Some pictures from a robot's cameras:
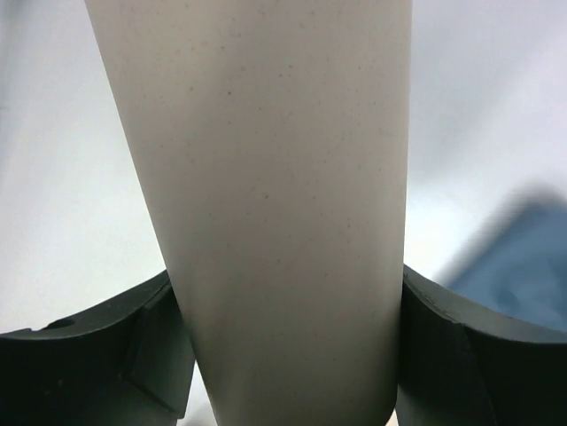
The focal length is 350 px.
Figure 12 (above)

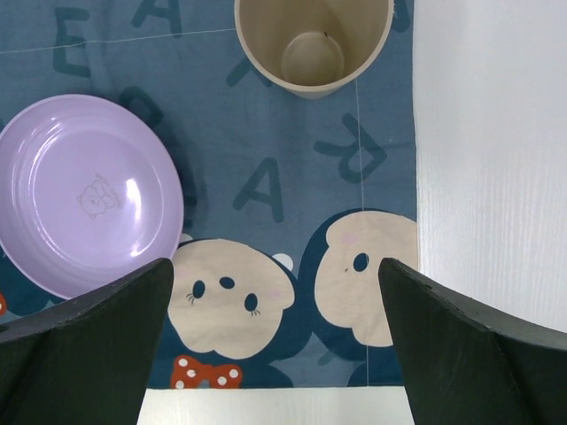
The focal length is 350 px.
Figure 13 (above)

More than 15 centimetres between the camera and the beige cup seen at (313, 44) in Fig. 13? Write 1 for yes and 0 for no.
1

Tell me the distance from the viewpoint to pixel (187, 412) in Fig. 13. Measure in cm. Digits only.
38.8

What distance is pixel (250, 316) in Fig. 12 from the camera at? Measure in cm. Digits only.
8.6

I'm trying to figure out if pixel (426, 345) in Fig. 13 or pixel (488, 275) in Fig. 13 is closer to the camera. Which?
pixel (426, 345) in Fig. 13

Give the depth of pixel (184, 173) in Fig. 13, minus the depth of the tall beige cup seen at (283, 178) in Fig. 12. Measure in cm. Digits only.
26.6

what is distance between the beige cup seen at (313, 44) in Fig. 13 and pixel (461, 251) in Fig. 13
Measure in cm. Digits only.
23.8

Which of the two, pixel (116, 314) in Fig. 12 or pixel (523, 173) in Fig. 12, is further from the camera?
pixel (523, 173) in Fig. 12

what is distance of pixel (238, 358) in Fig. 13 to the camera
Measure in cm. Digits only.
36.7

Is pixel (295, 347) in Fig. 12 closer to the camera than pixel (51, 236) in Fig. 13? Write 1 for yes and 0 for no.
1

